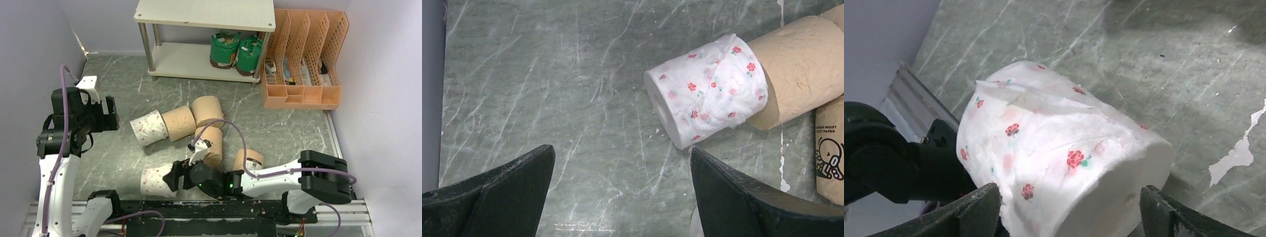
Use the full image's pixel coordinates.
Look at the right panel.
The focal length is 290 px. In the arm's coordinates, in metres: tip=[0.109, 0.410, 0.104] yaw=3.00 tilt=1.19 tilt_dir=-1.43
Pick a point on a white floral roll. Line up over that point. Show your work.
White floral roll: at (1060, 173)
Where the gripper would land: (1075, 188)
Offset right in the picture ≈ -0.001 m
Offset up in the picture ≈ 0.007 m
Picture right, in the arm's axes = (cos(yaw), sin(yaw)) = (cos(3.00), sin(3.00)) = (-0.990, 0.141)
Picture up, in the arm's axes = (-sin(yaw), cos(yaw)) = (-0.141, -0.990)
Move = offset right · picture right + offset up · picture up = -0.001 · (-0.990, 0.141) + 0.007 · (-0.141, -0.990) = (0.000, -0.007) m
Goal = tip + move = (0.109, 0.410) + (0.000, -0.007) = (0.109, 0.403) m
Distance to move = √(0.000² + (-0.007)²) = 0.007 m
Lined up already (within 0.02 m)? 0.007 < 0.02, so yes
